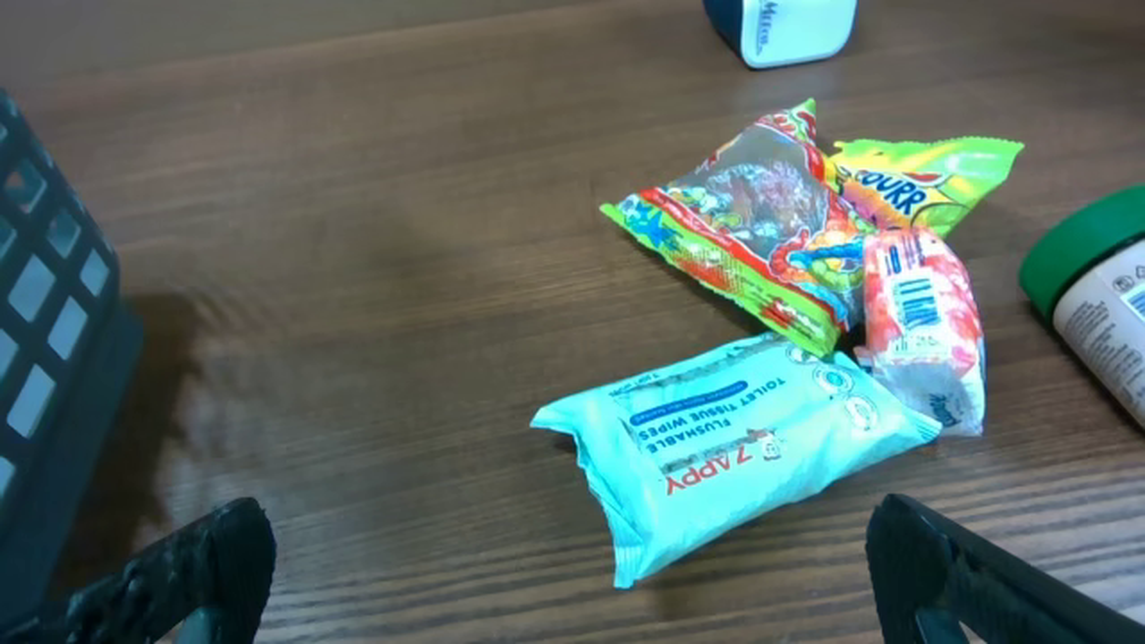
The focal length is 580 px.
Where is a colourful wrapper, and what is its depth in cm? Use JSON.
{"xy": [924, 355], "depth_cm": 21.1}
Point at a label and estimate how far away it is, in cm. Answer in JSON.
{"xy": [1099, 313], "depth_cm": 22.7}
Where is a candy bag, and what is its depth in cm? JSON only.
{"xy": [916, 185], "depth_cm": 28.6}
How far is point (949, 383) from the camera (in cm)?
21.2
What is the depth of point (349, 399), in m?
0.27
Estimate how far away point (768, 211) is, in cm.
28.6
